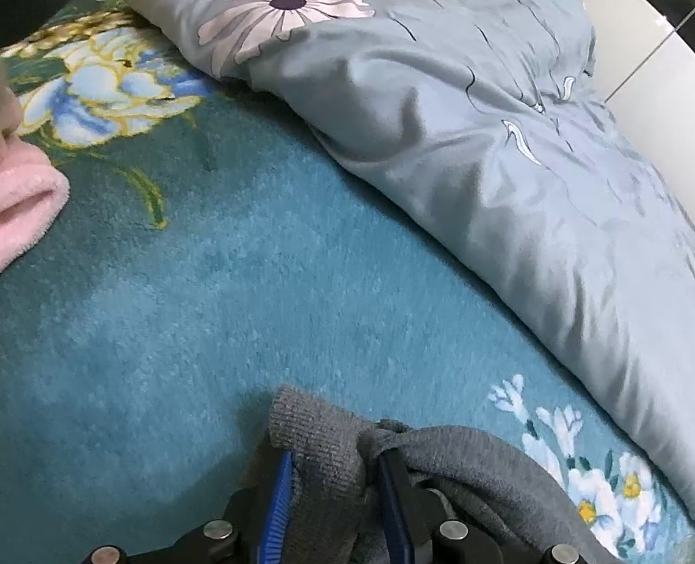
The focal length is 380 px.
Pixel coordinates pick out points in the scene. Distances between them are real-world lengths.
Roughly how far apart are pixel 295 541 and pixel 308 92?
0.781 feet

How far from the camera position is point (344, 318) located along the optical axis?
0.606 ft

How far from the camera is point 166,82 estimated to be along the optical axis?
0.243m

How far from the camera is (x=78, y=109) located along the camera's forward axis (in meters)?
0.200

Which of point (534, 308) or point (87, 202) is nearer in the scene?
point (87, 202)

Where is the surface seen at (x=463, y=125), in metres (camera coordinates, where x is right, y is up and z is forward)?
(0.075, 0.105, 0.223)

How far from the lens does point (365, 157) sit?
228 millimetres

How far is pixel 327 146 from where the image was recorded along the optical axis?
248mm

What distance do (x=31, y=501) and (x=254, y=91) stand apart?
0.930 ft

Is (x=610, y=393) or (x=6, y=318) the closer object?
(x=6, y=318)

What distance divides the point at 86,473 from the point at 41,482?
0.021m

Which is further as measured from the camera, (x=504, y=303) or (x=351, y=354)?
(x=504, y=303)

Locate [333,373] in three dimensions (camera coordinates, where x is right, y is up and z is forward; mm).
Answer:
(-6, -41, 166)

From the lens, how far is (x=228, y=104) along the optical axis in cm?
24.7

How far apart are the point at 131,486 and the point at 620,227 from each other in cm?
44.6

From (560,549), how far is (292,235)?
182 millimetres

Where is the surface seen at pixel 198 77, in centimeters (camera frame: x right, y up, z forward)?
(-11.4, 17.3, 25.7)

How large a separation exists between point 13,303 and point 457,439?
0.198 m

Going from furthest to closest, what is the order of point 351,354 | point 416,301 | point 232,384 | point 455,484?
point 416,301, point 351,354, point 232,384, point 455,484

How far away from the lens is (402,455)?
0.108 metres

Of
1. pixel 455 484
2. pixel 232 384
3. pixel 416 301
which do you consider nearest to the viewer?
pixel 455 484

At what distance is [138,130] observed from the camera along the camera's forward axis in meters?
0.206

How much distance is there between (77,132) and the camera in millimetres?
189
